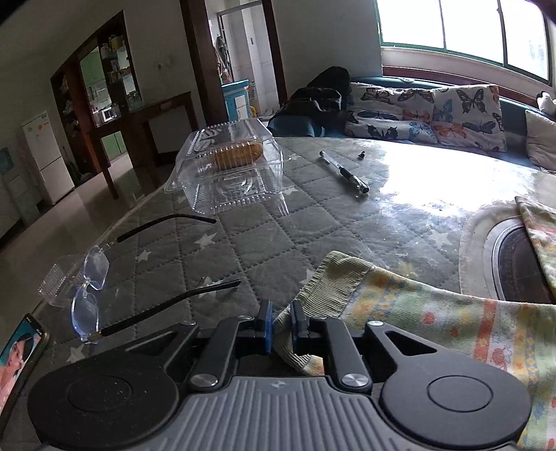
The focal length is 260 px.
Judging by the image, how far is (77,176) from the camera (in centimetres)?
314.3

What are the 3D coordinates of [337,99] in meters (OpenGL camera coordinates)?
(0.309, 0.788, -1.220)

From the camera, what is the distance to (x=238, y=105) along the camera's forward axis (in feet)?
9.64

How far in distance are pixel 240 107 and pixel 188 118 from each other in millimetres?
1039

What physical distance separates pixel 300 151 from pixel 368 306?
0.33 m

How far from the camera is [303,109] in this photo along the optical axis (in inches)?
47.93

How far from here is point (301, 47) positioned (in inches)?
60.99

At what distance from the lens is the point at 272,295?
7.72 inches

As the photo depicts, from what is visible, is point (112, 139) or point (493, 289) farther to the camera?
point (112, 139)

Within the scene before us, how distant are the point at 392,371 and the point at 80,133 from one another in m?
4.54

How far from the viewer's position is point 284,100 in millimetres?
1886

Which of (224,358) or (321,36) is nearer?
(224,358)

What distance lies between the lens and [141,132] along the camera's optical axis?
7.522 feet

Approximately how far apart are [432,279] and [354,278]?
6.8 centimetres

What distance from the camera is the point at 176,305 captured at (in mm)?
200

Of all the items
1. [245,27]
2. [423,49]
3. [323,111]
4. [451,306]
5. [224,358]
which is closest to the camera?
[224,358]

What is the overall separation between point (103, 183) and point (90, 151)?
725 mm

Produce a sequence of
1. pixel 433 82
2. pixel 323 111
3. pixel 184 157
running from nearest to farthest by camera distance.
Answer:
1. pixel 184 157
2. pixel 323 111
3. pixel 433 82

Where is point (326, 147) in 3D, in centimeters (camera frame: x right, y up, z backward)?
(8.3, 17.3, -43.4)

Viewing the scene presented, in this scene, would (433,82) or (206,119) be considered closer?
(433,82)

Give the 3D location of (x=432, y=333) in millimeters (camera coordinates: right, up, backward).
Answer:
(104, -61, -147)

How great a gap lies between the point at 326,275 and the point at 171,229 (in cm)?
19.7

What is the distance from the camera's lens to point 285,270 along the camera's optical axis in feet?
0.71
